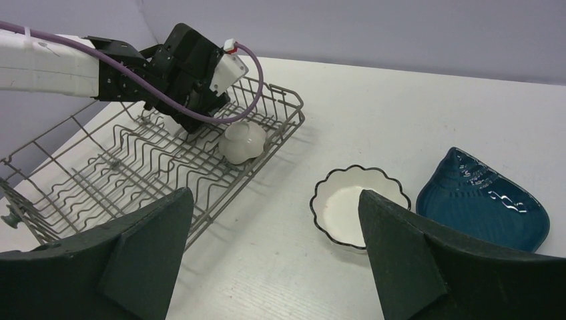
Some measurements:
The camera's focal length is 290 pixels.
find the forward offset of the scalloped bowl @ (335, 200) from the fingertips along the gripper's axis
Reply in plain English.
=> Roughly 17.0 cm.
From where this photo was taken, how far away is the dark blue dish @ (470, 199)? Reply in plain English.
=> 42.4 cm, roughly.
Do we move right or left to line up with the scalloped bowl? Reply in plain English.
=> Right!
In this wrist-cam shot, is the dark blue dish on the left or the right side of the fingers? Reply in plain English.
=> Right.
